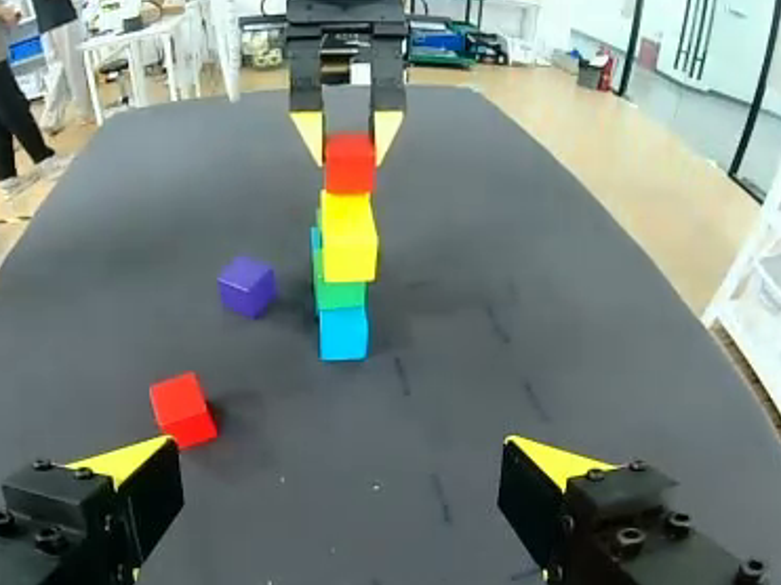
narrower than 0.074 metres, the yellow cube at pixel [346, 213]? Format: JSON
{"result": true}
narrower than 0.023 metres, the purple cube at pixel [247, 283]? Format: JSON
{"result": false}
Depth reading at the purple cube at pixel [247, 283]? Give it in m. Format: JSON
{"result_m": 0.311}
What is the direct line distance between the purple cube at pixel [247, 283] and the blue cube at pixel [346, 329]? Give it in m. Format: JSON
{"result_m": 0.081}
